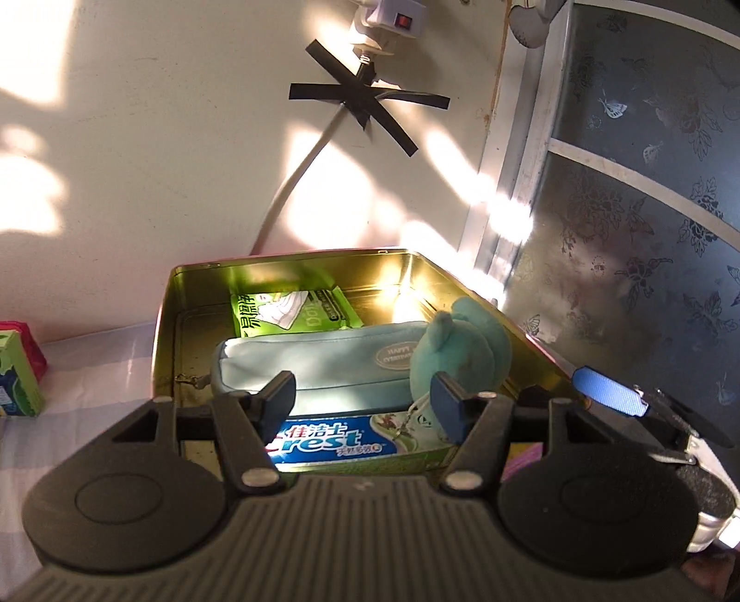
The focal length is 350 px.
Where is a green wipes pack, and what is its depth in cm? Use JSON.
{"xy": [296, 310], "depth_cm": 36.6}
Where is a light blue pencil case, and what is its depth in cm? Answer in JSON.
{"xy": [355, 371], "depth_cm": 28.3}
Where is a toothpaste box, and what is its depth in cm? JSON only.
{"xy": [348, 444], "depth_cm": 21.8}
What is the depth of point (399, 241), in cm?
51.7
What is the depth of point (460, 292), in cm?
37.9
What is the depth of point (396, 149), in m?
0.428
